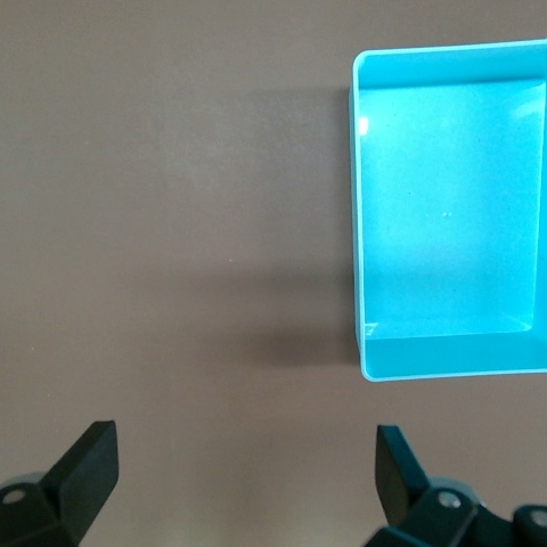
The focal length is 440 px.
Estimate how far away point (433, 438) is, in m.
0.575
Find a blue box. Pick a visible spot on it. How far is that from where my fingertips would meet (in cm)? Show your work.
Where the fingertips would meet: pixel (250, 435), depth ≈ 16.4 cm
Blue box: pixel (483, 141), depth ≈ 50.6 cm
Forward = object depth - fingertip depth = 50.6 - 16.4 = 34.2 cm
Right of the fingertips ≈ 24.6 cm
Down from the fingertips ≈ -21.4 cm
Total distance = sqrt(forward^2 + right^2 + down^2) = sqrt(34.2^2 + 24.6^2 + (-21.4)^2) = 47.3 cm
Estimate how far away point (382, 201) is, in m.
0.521
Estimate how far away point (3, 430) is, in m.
0.585
